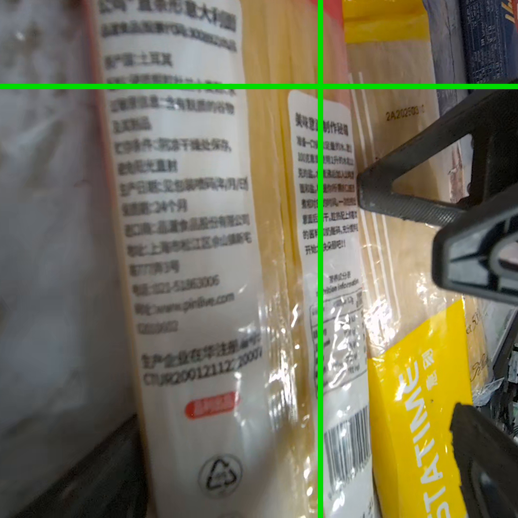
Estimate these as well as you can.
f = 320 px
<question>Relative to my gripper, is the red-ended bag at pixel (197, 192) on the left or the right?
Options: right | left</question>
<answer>left</answer>
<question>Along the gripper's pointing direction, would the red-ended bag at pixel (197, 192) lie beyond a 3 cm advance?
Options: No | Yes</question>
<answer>No</answer>
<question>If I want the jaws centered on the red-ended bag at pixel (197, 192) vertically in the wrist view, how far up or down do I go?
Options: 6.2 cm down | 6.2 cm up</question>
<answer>6.2 cm up</answer>
